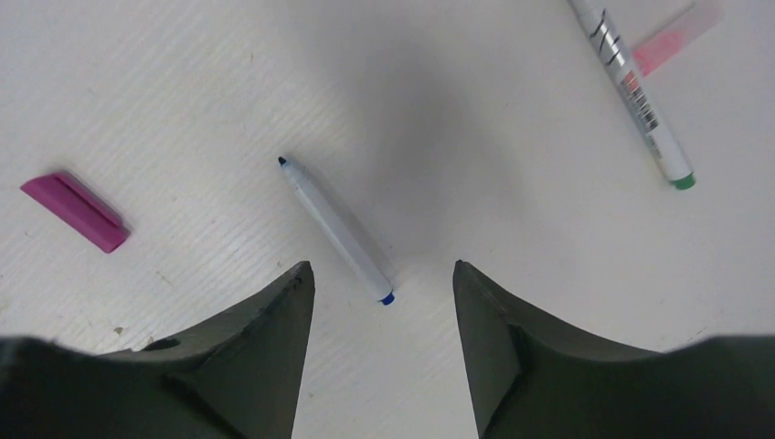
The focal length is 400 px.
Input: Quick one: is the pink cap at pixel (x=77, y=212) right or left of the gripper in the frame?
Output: left
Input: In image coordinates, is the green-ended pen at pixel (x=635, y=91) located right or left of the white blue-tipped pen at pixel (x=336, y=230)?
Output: right
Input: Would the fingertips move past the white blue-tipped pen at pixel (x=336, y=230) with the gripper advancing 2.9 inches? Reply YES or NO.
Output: YES
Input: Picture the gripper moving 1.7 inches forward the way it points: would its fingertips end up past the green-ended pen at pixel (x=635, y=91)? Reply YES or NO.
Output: NO
